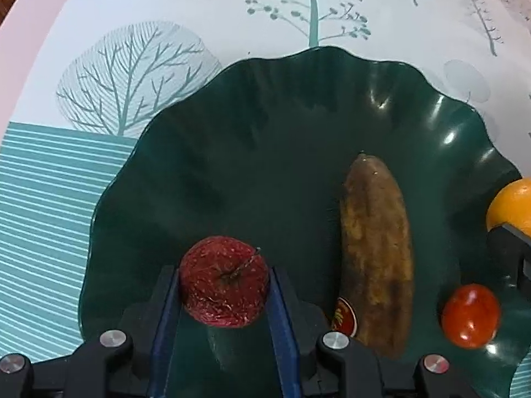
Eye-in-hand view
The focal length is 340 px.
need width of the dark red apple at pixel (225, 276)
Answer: 1.1 inches
